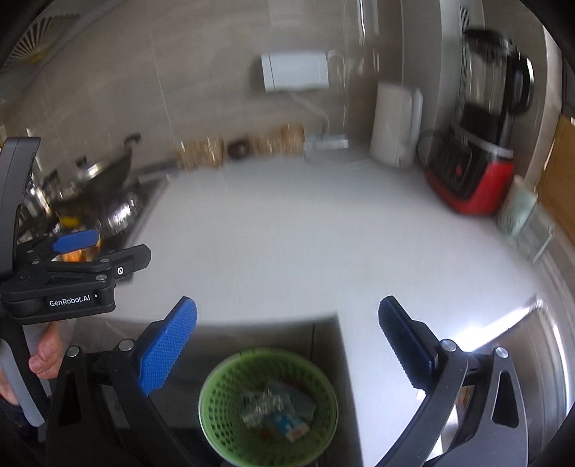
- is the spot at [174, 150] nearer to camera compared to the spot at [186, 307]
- No.
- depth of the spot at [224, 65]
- Around 50 centimeters.
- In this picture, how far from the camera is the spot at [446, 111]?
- Around 43 centimeters.
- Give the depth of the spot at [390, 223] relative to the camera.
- Around 42 centimeters.
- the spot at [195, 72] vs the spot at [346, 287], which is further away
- The spot at [195, 72].
